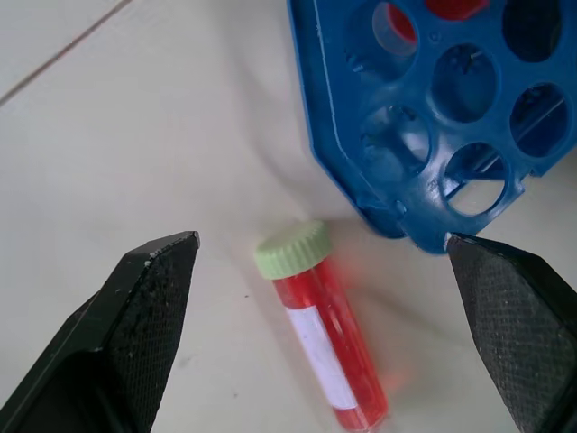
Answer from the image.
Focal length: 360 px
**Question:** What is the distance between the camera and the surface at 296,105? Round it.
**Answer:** approx. 16 centimeters

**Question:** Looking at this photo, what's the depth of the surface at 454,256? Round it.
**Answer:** approx. 10 centimeters

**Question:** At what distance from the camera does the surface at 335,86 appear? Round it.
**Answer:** approx. 12 centimeters

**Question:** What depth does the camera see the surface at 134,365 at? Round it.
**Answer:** approx. 6 centimeters

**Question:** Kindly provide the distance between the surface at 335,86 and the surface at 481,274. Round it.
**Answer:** approx. 8 centimeters

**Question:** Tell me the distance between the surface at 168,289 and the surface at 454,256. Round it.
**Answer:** approx. 7 centimeters

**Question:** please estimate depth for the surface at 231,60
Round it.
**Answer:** approx. 15 centimeters

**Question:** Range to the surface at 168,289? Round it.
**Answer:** approx. 8 centimeters

